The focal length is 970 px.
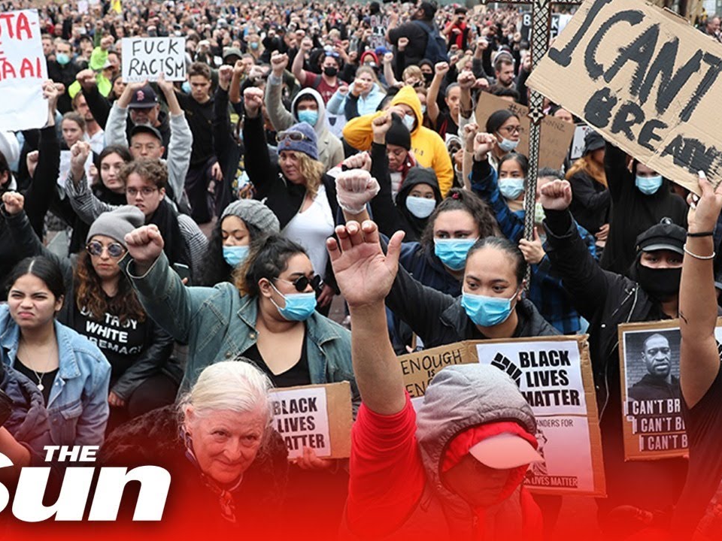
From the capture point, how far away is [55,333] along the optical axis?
4.14 metres

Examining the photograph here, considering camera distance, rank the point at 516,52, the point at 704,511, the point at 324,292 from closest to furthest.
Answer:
the point at 704,511, the point at 324,292, the point at 516,52

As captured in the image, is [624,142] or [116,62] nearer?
[624,142]

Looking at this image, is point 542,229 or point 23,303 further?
point 542,229

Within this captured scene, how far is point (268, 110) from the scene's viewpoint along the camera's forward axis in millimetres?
8384

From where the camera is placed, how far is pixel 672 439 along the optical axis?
378 cm

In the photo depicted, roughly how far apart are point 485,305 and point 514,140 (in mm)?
3550

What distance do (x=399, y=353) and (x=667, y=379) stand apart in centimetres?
134

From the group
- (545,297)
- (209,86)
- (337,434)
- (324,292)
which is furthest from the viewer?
(209,86)

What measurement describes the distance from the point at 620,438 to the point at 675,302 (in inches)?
23.9

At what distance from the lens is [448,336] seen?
406cm

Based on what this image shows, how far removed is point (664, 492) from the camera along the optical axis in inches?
151

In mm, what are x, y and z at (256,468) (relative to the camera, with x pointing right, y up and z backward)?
(-323, -616, -3027)

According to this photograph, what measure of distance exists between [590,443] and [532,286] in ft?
3.48

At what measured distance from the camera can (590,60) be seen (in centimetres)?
343

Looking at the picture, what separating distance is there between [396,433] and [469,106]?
637 cm

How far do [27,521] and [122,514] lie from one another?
0.80 feet

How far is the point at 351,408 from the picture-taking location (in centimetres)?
367

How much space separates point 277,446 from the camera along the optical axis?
3.20 m

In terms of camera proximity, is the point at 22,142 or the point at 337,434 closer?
the point at 337,434

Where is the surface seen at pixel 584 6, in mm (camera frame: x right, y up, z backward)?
(793, 936, -3439)

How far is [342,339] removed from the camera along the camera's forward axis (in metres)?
3.96

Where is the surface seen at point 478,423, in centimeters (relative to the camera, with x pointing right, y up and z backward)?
(27, -36, -226)
